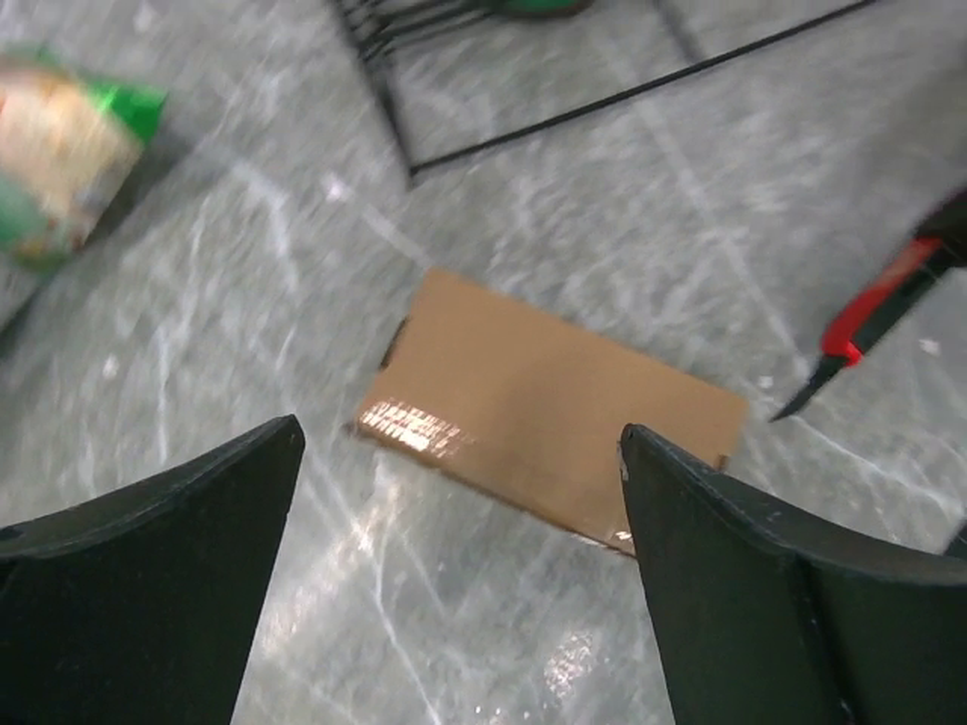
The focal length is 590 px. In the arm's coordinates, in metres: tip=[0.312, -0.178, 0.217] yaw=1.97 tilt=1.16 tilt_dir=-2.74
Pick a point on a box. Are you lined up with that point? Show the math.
Box: pixel (499, 393)
Spot straight below the gripper: (476, 485)
Gap right in the image ≈ 0.011 m
Gap up in the image ≈ 0.045 m
Image right, in the arm's axes = (cos(yaw), sin(yaw)) = (cos(1.97), sin(1.97)) = (-0.389, 0.921)
Image up, in the arm's axes = (-sin(yaw), cos(yaw)) = (-0.921, -0.389)
Move = gap right * image right + gap up * image up = 0.011 * (-0.389, 0.921) + 0.045 * (-0.921, -0.389) = (-0.046, -0.007) m
Goal = tip + move = (0.312, -0.178) + (-0.046, -0.007) = (0.266, -0.185) m
Length of the move = sqrt((-0.046)^2 + (-0.007)^2) = 0.047 m
Lined up (within 0.02 m)? 0.047 >= 0.02, so no
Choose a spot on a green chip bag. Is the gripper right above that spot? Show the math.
Green chip bag: pixel (76, 127)
Spot straight below the gripper: (476, 485)
Gap right in the image ≈ -0.206 m
Gap up in the image ≈ 0.174 m
Image right, in the arm's axes = (cos(yaw), sin(yaw)) = (cos(1.97), sin(1.97)) = (-0.389, 0.921)
Image up, in the arm's axes = (-sin(yaw), cos(yaw)) = (-0.921, -0.389)
Move = gap right * image right + gap up * image up = -0.206 * (-0.389, 0.921) + 0.174 * (-0.921, -0.389) = (-0.080, -0.257) m
Goal = tip + move = (0.312, -0.178) + (-0.080, -0.257) = (0.232, -0.435) m
Length of the move = sqrt((-0.080)^2 + (-0.257)^2) = 0.269 m
Lined up (within 0.02 m)? 0.269 >= 0.02, so no
